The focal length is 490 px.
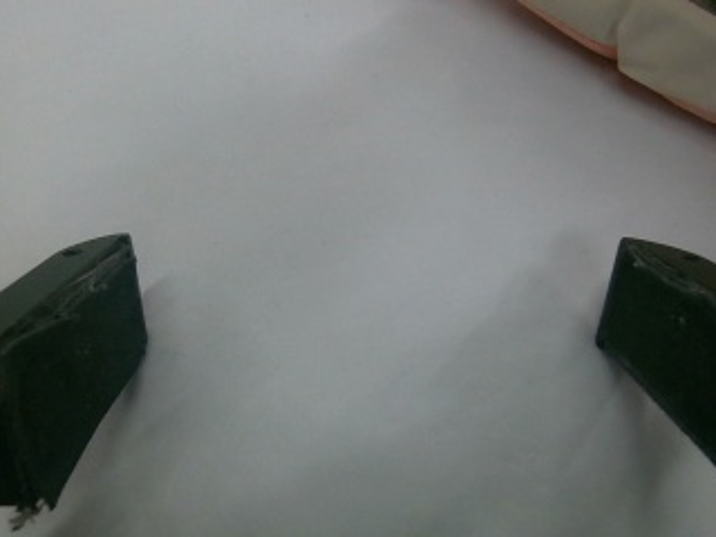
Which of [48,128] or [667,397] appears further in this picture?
[48,128]

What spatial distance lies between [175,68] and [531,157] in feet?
0.308

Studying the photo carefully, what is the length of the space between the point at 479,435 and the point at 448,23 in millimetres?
109

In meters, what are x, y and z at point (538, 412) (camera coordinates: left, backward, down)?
(-0.035, -0.097, 0.028)

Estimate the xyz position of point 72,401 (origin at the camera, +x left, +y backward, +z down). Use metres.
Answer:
(0.040, -0.066, 0.019)

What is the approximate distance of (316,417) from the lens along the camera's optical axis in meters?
0.093

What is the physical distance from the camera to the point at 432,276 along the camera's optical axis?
10.7cm

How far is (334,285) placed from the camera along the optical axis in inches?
4.11

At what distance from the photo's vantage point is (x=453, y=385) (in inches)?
3.84

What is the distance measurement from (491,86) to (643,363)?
0.080m

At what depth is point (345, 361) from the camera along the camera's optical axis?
98 millimetres

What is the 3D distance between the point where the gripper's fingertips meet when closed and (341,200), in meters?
0.020

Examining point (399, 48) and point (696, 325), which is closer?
point (696, 325)

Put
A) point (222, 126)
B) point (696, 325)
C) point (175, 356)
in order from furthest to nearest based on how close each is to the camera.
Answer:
1. point (222, 126)
2. point (175, 356)
3. point (696, 325)

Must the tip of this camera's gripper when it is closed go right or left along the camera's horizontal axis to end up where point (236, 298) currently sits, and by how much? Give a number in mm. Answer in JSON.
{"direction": "left", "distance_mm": 32}

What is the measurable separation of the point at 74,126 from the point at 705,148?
15.8cm

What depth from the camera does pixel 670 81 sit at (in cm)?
12.0

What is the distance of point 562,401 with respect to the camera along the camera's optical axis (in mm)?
98

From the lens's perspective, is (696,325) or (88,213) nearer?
(696,325)

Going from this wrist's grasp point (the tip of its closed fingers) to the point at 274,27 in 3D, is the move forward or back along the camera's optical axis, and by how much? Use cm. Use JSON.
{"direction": "forward", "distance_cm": 2.0}

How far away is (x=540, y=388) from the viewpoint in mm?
99

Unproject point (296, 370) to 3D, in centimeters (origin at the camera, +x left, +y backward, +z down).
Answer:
(1.2, -9.7, 2.0)

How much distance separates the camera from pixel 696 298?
7.0 cm

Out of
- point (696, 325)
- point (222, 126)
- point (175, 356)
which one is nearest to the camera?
point (696, 325)

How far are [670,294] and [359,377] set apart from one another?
0.055m

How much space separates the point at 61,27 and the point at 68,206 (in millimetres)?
57

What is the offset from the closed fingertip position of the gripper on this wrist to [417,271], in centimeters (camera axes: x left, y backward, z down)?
(-0.7, 0.5, -0.1)
